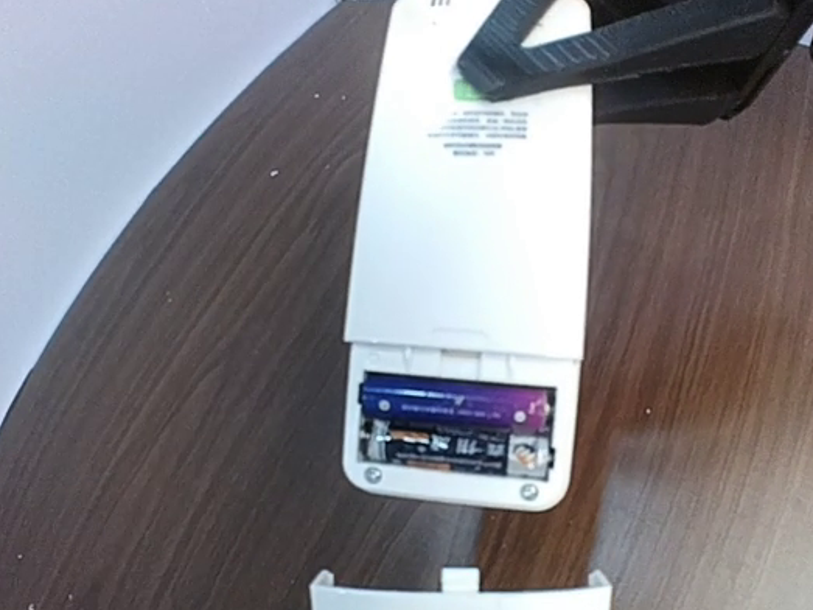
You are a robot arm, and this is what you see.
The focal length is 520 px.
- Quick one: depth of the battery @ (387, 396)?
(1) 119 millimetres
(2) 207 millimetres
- (1) 119 millimetres
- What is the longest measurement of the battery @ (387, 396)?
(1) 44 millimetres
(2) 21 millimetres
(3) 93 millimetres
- (1) 44 millimetres
